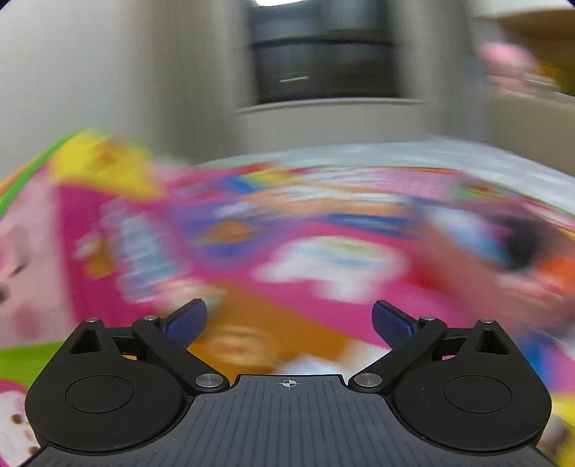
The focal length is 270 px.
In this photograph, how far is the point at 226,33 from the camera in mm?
1559

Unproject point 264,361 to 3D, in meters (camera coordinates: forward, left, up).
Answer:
(0.211, 0.020, -0.107)

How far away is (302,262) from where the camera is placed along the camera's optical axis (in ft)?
1.130

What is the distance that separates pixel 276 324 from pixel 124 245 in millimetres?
209

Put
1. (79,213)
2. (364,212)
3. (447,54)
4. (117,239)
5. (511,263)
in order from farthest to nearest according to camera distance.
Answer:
(447,54), (364,212), (117,239), (79,213), (511,263)

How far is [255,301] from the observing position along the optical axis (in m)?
0.283

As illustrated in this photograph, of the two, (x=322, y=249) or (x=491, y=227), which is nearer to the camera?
(x=491, y=227)

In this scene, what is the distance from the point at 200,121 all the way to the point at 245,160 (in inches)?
39.49

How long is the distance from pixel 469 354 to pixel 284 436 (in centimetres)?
5.8

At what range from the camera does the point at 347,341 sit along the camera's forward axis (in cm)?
22.0

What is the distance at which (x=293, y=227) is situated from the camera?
1.428 ft

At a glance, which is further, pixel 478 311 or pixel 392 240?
pixel 392 240

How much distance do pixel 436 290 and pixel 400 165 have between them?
58.5 cm

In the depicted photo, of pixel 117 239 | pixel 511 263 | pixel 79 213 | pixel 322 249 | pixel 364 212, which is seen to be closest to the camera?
pixel 511 263

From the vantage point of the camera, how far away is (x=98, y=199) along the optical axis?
27.9 centimetres

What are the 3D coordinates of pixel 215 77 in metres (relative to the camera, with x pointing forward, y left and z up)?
(1.627, 0.517, 1.126)

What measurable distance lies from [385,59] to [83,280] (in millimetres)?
2451

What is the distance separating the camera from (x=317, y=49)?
1.769 m

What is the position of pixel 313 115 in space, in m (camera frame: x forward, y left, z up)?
(1.913, -0.193, 0.926)

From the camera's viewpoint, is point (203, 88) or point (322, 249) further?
point (203, 88)

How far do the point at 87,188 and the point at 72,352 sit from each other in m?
0.293

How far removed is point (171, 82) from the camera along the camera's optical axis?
160.8cm

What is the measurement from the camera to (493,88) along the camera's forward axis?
3.566 ft
